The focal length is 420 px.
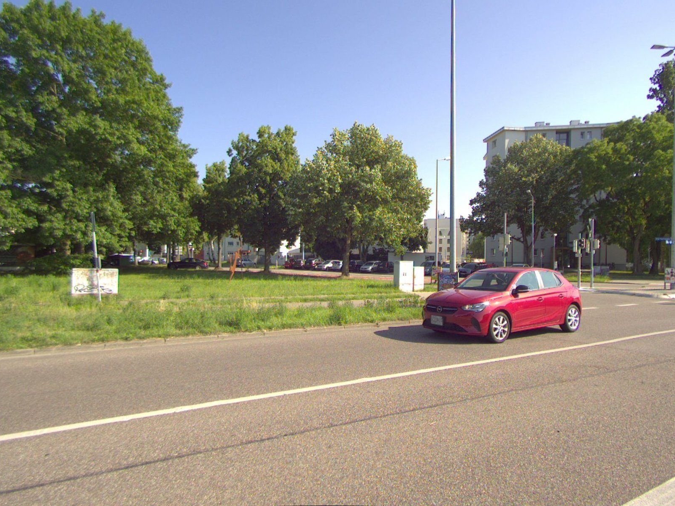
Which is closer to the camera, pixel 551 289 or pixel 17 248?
pixel 551 289

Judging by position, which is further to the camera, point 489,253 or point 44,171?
point 489,253

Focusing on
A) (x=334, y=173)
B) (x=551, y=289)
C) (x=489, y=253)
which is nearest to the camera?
(x=551, y=289)

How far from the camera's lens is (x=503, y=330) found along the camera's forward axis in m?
9.21

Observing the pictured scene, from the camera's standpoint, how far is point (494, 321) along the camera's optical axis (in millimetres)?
8476

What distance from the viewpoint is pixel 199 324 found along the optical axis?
342 inches

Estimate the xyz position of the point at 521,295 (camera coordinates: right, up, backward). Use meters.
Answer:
(3.75, -0.84, -8.58)

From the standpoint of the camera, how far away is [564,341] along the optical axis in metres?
8.05

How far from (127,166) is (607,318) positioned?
3716 cm

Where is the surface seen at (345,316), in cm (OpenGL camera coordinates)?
(19, -150, -1009)

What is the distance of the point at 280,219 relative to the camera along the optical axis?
3820cm

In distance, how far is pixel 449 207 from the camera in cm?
1332

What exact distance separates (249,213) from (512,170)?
116 ft

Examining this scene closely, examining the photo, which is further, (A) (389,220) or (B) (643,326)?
(A) (389,220)

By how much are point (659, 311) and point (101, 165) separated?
120ft

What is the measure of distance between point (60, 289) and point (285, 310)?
36.5 ft

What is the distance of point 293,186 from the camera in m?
30.1

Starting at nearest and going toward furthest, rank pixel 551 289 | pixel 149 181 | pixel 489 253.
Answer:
pixel 551 289 → pixel 149 181 → pixel 489 253

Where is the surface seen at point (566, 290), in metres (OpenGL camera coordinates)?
(5.21, -0.82, -9.56)

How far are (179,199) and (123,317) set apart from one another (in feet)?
127

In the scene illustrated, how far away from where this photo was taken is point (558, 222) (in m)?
61.4

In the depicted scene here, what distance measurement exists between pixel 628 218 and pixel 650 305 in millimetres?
41571

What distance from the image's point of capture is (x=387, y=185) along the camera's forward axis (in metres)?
30.4
